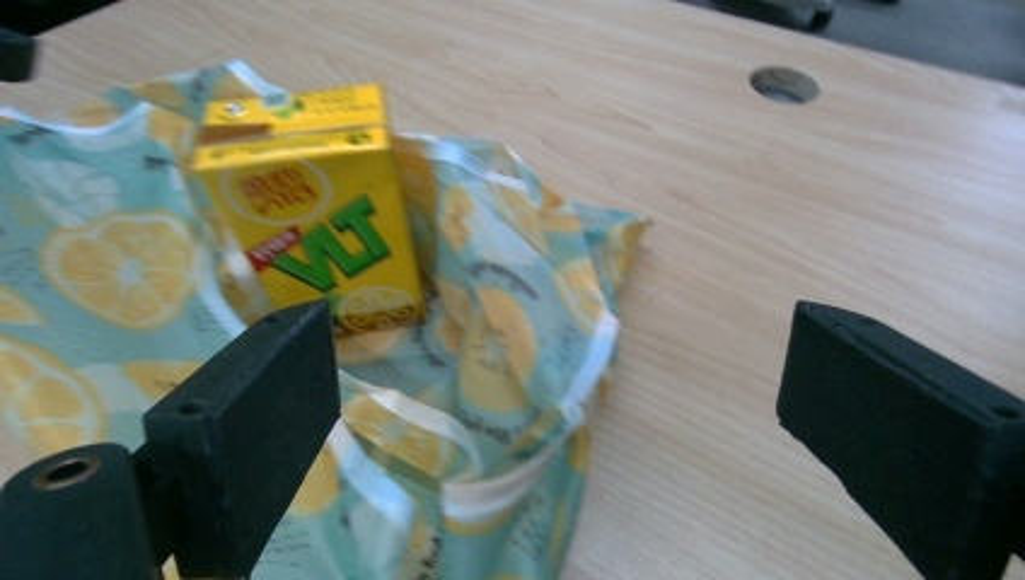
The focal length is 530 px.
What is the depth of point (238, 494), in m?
0.07
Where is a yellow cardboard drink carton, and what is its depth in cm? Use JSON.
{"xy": [293, 163], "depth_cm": 18.0}
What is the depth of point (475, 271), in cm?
19.2
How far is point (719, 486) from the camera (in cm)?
20.9
